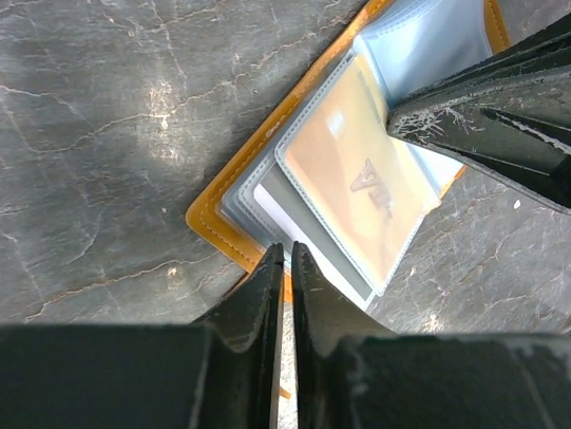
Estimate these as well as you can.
What's the range from the camera to the spot at (241, 244)?
(A) 30.0 centimetres
(B) 8.1 centimetres
(C) 4.2 centimetres
(D) 15.6 centimetres
Answer:
D
What's the range from the camera to the spot at (535, 311)?
(A) 8.1 centimetres
(B) 16.7 centimetres
(C) 34.2 centimetres
Answer:
C
What's the range from the camera to the spot at (412, 199)?
(A) 8.8 centimetres
(B) 1.9 centimetres
(C) 19.0 centimetres
(D) 4.1 centimetres
Answer:
C
What's the range from the camera to the spot at (491, 228)?
(A) 25.8 centimetres
(B) 55.6 centimetres
Answer:
A
